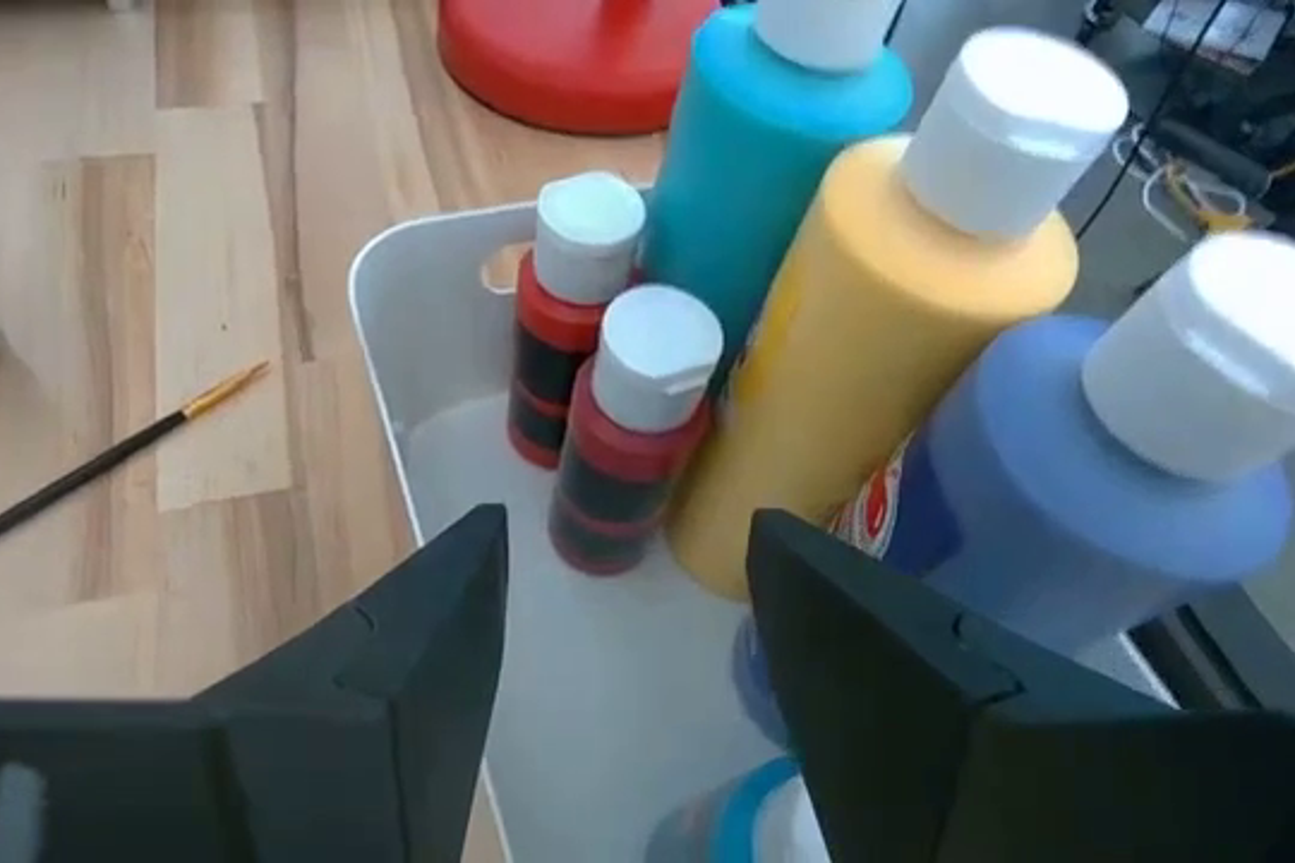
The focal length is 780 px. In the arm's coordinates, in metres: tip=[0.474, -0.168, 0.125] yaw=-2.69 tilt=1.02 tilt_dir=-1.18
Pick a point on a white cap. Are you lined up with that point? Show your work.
White cap: pixel (1212, 370)
Going straight down, the gripper lands at: (556, 791)
Offset right in the image ≈ 0.064 m
Offset up in the image ≈ 0.011 m
Image right, in the arm's axes = (cos(yaw), sin(yaw)) = (cos(-2.69), sin(-2.69)) = (-0.900, -0.436)
Image up, in the arm's axes = (-sin(yaw), cos(yaw)) = (0.436, -0.900)
Move = offset right · image right + offset up · image up = 0.064 · (-0.900, -0.436) + 0.011 · (0.436, -0.900) = (-0.053, -0.038) m
New position = tip + move = (0.474, -0.168) + (-0.053, -0.038) = (0.421, -0.206) m
Length of the move = √((-0.053)² + (-0.038)²) = 0.065 m
Lined up (within 0.02 m)? 0.065 ≥ 0.02, so no
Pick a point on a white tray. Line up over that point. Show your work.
White tray: pixel (619, 729)
Going straight down, the gripper lands at: (556, 791)
Offset right in the image ≈ 0.018 m
Offset up in the image ≈ 0.017 m
Image right, in the arm's axes = (cos(yaw), sin(yaw)) = (cos(-2.69), sin(-2.69)) = (-0.900, -0.436)
Image up, in the arm's axes = (-sin(yaw), cos(yaw)) = (0.436, -0.900)
Move = offset right · image right + offset up · image up = 0.018 · (-0.900, -0.436) + 0.017 · (0.436, -0.900) = (-0.009, -0.023) m
New position = tip + move = (0.474, -0.168) + (-0.009, -0.023) = (0.465, -0.191) m
Length of the move = √((-0.009)² + (-0.023)²) = 0.025 m
Lined up before moving (within 0.02 m)? 0.025 ≥ 0.02, so no
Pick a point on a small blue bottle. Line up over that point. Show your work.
Small blue bottle: pixel (797, 85)
Going straight down, the gripper lands at: (556, 791)
Offset right in the image ≈ 0.034 m
Offset up in the image ≈ 0.099 m
Image right, in the arm's axes = (cos(yaw), sin(yaw)) = (cos(-2.69), sin(-2.69)) = (-0.900, -0.436)
Image up, in the arm's axes = (-sin(yaw), cos(yaw)) = (0.436, -0.900)
Move = offset right · image right + offset up · image up = 0.034 · (-0.900, -0.436) + 0.099 · (0.436, -0.900) = (0.013, -0.104) m
New position = tip + move = (0.474, -0.168) + (0.013, -0.104) = (0.487, -0.272) m
Length of the move = √(0.013² + (-0.104)²) = 0.105 m
Lined up before moving (within 0.02 m)? 0.105 ≥ 0.02, so no
